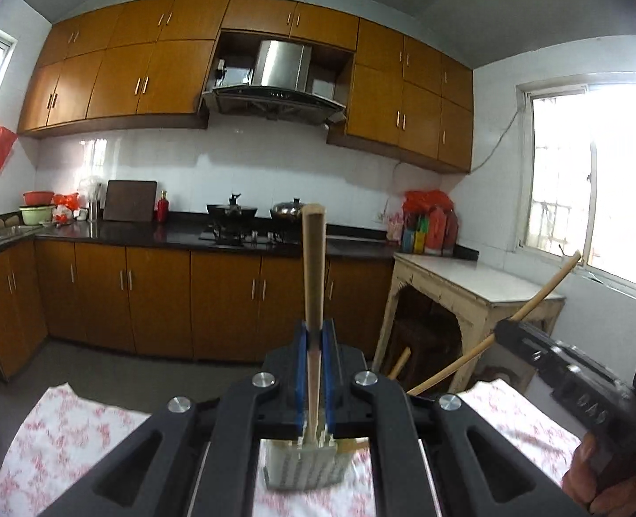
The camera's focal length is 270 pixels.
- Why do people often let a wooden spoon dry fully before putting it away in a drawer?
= Trapped moisture can make the wood grow mould, warp or crack.
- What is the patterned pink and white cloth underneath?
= The pale perforated holder
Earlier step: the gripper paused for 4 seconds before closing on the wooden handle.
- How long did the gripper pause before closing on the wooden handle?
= It paused for 4 seconds.
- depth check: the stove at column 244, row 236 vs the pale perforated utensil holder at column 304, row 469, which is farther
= stove
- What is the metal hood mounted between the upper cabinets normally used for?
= Drawing away cooking smoke and steam
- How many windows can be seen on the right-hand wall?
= One
